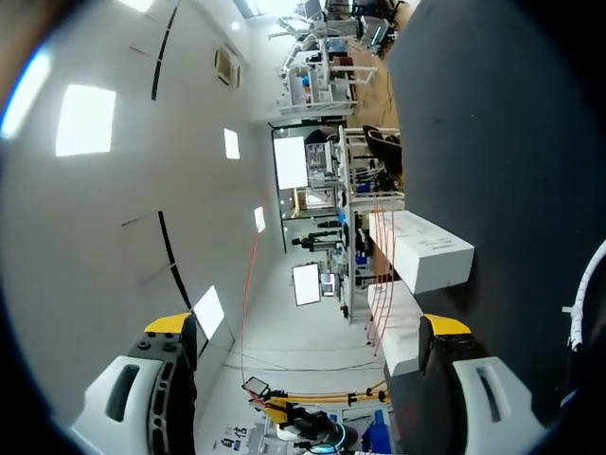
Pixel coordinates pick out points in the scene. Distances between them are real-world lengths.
Please determine how far apart point (255,389) and point (473,245) are.
2.00 metres
Give me the depth of point (255,389).
1.39 metres
What's the camera's distance to point (217,113)?
2.73 metres
which is deeper point (249,315) or point (473,245)
Point (249,315)
